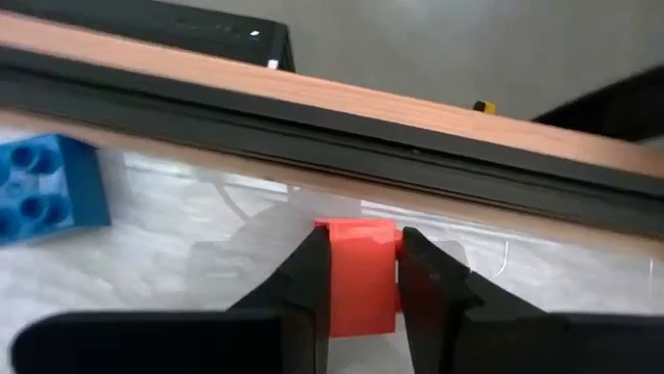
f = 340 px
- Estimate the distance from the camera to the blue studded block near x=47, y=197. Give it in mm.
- 106 millimeters
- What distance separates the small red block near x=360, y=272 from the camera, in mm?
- 95 millimeters
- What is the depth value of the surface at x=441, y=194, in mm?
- 129 millimeters
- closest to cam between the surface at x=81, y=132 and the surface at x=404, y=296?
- The surface at x=404, y=296
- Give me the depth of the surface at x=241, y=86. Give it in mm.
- 122 millimeters
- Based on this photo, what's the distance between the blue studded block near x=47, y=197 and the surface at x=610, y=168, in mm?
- 191 millimeters
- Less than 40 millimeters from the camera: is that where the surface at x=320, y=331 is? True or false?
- False
